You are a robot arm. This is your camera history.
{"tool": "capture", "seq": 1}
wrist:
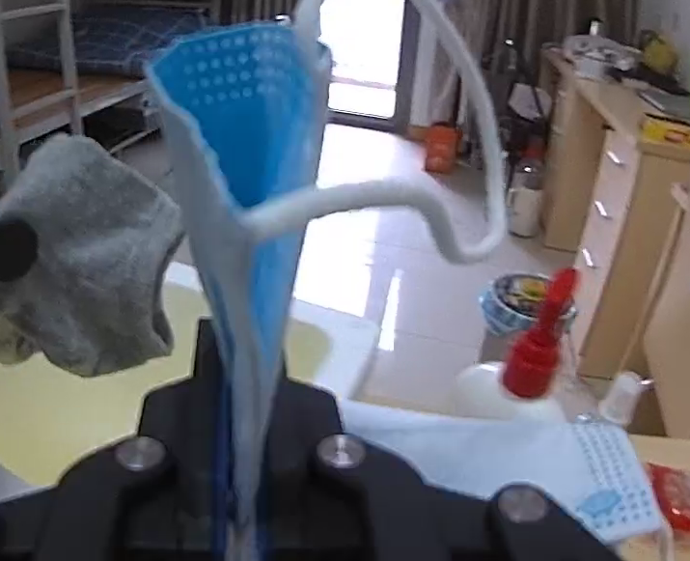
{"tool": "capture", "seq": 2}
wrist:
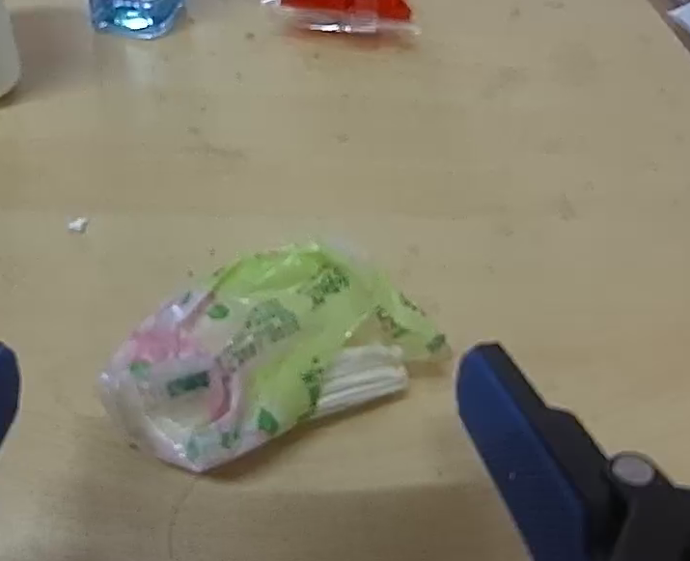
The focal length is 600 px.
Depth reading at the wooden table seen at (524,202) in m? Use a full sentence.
Looking through the camera, the wooden table seen at (524,202) is about 0.223 metres away.
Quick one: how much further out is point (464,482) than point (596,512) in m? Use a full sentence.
Point (464,482) sits deeper in the scene than point (596,512), by 0.087 metres.
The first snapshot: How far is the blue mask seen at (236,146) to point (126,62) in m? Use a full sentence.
The distance from the blue mask seen at (236,146) to point (126,62) is 2.931 metres.
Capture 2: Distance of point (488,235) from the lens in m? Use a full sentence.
Point (488,235) is at a depth of 0.211 metres.
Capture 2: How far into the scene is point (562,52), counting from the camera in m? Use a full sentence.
The z-distance from the camera to point (562,52) is 0.288 metres.
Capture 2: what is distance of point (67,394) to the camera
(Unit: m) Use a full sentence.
The camera depth at point (67,394) is 0.154 metres.
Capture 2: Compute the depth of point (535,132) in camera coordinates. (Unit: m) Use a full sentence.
From the lens, point (535,132) is about 0.247 metres away.
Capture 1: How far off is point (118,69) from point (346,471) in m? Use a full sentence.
The 3D distance between point (346,471) and point (118,69) comes to 2.965 metres.
